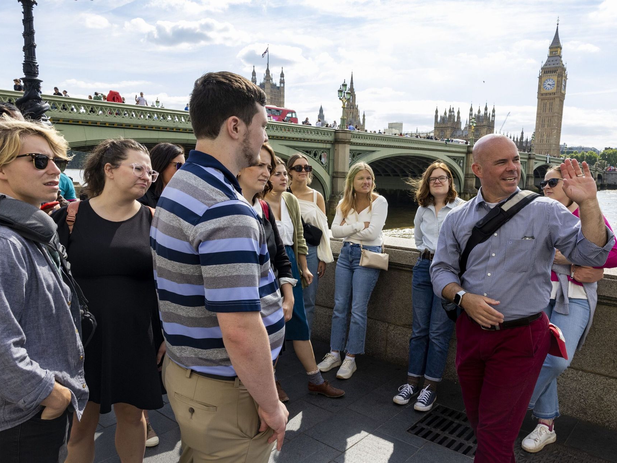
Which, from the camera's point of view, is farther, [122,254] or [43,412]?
[122,254]

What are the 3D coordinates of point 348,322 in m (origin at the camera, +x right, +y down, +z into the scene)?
(0.37, 0.84, 4.49)

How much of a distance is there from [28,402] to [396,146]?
97.4 ft

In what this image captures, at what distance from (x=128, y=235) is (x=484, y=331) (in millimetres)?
1758

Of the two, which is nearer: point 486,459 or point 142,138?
point 486,459

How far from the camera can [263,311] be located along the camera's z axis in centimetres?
161

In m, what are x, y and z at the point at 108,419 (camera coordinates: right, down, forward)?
(-1.33, 1.25, 3.30)

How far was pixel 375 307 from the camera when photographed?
4.38m

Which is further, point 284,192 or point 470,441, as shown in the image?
point 284,192

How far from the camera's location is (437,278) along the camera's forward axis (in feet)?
8.00

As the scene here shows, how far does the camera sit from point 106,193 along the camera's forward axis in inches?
97.4

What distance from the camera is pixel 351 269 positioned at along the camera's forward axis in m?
4.06

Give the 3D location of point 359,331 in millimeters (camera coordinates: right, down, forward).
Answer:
(420, 817, 3961)

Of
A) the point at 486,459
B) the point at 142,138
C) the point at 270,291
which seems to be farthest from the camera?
the point at 142,138

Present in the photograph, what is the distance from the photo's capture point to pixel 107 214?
96.2 inches

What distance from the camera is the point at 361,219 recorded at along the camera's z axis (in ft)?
13.3

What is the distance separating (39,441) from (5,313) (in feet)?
1.61

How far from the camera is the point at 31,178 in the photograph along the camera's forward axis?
179 cm

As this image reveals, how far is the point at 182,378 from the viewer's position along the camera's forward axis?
1.62 m

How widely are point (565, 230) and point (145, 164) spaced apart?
2.05 m

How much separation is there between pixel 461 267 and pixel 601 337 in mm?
1445

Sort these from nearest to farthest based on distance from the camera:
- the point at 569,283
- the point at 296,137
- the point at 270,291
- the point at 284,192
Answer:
the point at 270,291, the point at 569,283, the point at 284,192, the point at 296,137

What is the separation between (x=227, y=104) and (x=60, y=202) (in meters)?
2.26
